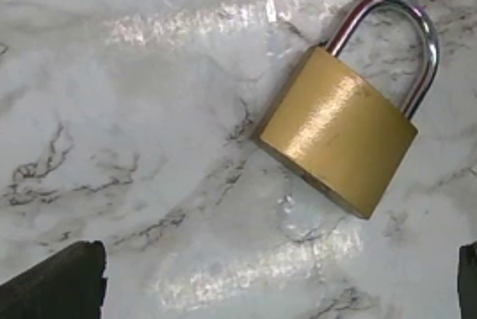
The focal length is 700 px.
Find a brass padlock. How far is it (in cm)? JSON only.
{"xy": [330, 127], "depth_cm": 30.5}
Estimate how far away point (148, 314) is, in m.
0.291
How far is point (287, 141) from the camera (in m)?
0.298
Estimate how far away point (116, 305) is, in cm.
28.5
